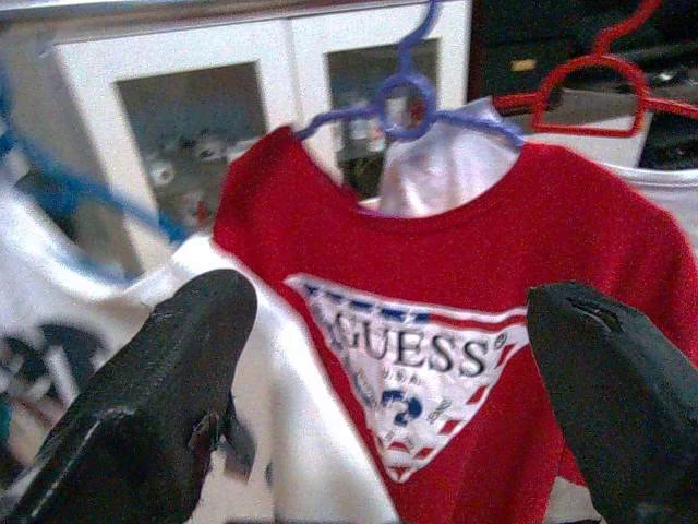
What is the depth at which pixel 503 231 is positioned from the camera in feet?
1.026

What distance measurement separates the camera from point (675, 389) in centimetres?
6.4

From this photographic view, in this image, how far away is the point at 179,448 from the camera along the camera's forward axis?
68mm

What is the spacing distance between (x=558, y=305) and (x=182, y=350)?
0.069 m

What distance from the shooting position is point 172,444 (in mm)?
67

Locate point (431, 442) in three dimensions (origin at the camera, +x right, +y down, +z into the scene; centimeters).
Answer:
(7.7, 17.4, 42.8)

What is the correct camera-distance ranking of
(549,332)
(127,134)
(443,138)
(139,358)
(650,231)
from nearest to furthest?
(139,358)
(549,332)
(650,231)
(443,138)
(127,134)

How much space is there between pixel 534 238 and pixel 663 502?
0.260 m

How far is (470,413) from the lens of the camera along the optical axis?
0.404 metres

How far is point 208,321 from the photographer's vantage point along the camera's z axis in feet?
0.261

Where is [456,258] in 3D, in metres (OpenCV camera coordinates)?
(0.080, -0.004, 0.340)

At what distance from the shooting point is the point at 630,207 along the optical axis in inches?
10.30

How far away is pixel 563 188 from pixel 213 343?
262 mm

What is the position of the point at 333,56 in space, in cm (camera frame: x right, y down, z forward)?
(-3.5, -39.0, 83.0)

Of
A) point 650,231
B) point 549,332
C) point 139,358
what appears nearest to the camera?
point 139,358

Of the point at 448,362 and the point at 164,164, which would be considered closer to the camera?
the point at 448,362

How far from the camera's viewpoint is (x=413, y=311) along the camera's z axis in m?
0.384

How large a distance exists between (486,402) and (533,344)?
32.5cm

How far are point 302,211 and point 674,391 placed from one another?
1.111 ft

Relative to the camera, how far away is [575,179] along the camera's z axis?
27.3 centimetres

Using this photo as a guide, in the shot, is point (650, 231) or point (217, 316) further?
point (650, 231)

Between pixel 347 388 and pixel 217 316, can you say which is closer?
pixel 217 316

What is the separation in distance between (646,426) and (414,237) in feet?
0.926
